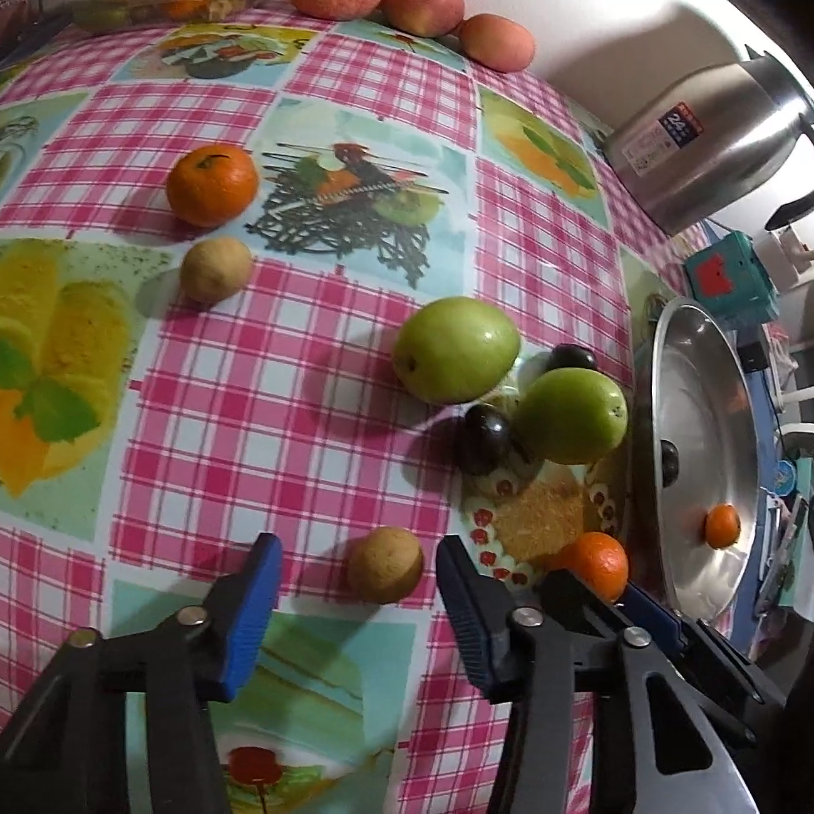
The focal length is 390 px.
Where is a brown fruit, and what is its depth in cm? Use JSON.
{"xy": [385, 564], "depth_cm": 11.5}
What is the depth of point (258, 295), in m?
0.137
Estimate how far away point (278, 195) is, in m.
0.144
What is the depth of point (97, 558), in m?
0.108
